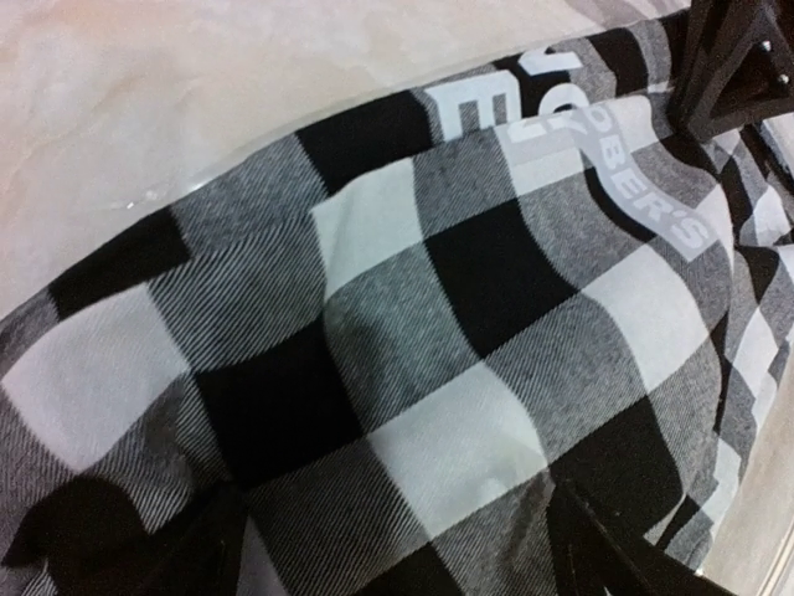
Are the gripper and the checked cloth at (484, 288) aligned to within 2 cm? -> No
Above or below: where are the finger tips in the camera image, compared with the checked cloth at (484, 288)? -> Below
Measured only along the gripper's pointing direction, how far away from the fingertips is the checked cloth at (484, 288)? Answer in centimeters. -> 3.9
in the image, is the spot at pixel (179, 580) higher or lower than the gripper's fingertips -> Lower
